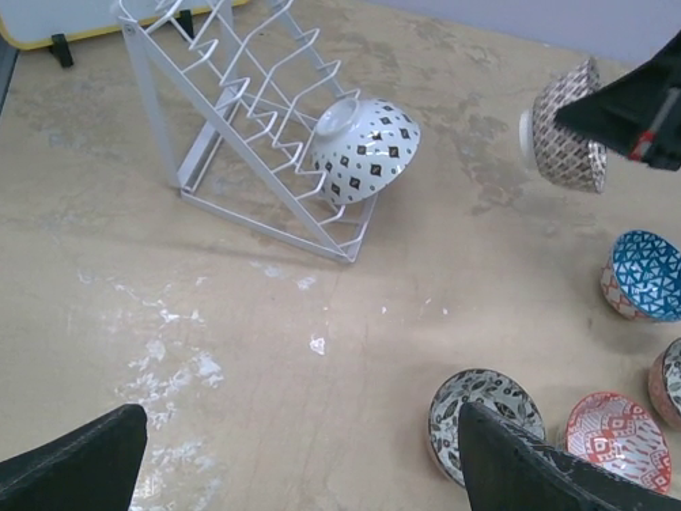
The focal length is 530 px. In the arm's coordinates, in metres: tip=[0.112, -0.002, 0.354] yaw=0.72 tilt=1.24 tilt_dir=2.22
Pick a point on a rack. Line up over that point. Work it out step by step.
Rack: at (246, 82)
Where the gripper would land: (227, 506)
Error right in the image ≈ -0.018 m, ignoring height (the point only appears right of the landing spot because of the viewpoint)
Error up in the image ≈ 0.336 m
Image right, in the arm's axes = (cos(yaw), sin(yaw)) = (cos(0.72), sin(0.72)) = (0.752, 0.659)
Image up, in the arm's axes = (-sin(yaw), cos(yaw)) = (-0.659, 0.752)
Move = error right * image right + error up * image up = -0.018 * (0.752, 0.659) + 0.336 * (-0.659, 0.752) = (-0.235, 0.241) m
Goal = tip + move = (0.112, -0.002) + (-0.235, 0.241) = (-0.123, 0.239) m
Length of the move = sqrt((-0.235)^2 + 0.241^2) = 0.337 m
Lined up before moving (within 0.02 m)? 0.337 >= 0.02, so no
